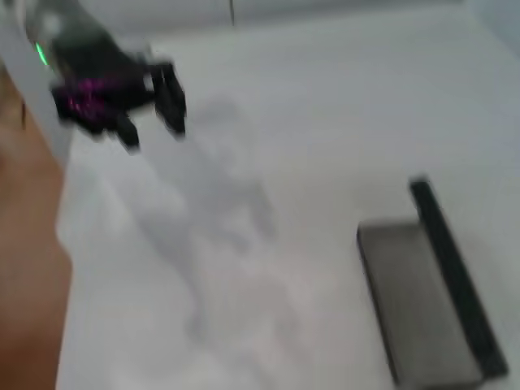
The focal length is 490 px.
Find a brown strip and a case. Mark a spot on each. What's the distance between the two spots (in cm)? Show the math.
Brown strip: at (24, 269), depth ≈ 128.5 cm
Case: at (431, 301), depth ≈ 42.3 cm
Difference in the image plane ≈ 77.0 cm
Depth difference = 128.5 - 42.3 = 86.2 cm
Total distance = √(difference in the image plane² + depth difference²) = √(77.0² + 86.2²) = 115.6 cm
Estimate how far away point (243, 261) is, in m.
0.468
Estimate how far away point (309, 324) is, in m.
0.421
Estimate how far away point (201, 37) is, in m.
0.756
